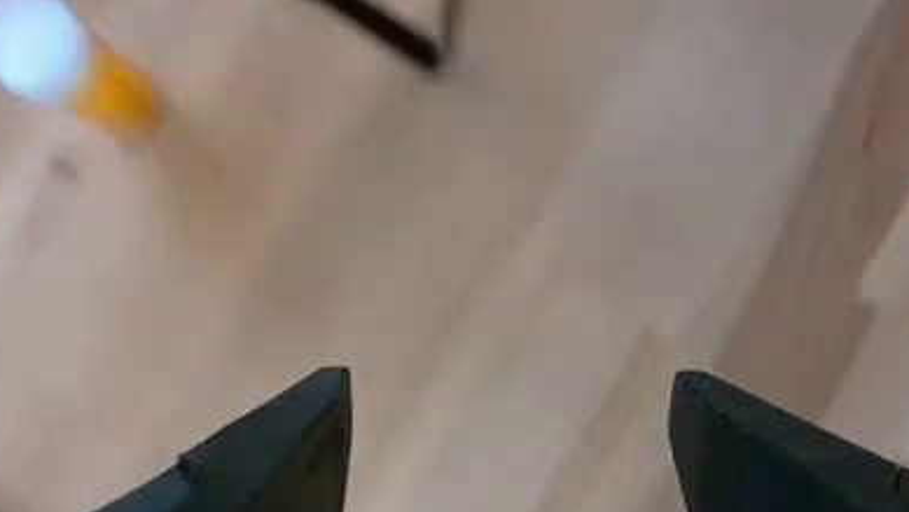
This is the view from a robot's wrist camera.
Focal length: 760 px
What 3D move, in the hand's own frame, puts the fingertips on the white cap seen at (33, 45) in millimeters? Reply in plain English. The end effector reaches the white cap seen at (33, 45) with its fingertips after moving 118 millimetres left, 45 millimetres up and 103 millimetres forward.
